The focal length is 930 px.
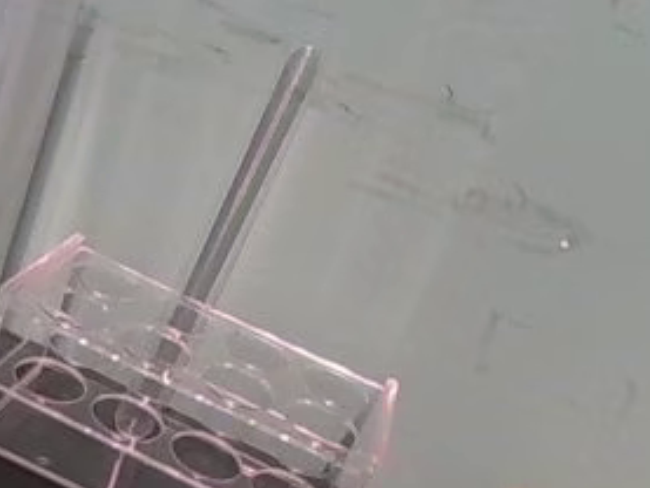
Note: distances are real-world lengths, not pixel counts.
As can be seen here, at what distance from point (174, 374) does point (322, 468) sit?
81 mm

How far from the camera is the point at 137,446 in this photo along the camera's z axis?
1.254ft

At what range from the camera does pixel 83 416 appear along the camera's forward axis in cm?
38.5

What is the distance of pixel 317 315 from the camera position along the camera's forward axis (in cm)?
41.5

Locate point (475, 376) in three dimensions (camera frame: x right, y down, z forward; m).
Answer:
(0.064, 0.058, 0.411)

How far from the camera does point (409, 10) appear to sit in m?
0.375

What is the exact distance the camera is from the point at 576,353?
402 mm

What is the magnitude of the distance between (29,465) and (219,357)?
0.100 meters

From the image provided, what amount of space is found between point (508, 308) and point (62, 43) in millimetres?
213

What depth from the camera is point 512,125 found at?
38.0cm

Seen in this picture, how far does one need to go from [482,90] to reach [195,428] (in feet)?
0.614

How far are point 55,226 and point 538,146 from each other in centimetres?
21.5

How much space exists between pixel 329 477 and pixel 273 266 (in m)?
0.099

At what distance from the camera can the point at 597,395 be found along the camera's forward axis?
0.405 m

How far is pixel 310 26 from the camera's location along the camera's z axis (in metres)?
0.382

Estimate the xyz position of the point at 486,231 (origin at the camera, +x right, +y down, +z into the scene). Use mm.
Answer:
(65, -4, 393)

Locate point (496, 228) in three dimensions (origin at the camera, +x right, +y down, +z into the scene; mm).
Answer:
(68, -5, 392)

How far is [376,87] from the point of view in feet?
1.263
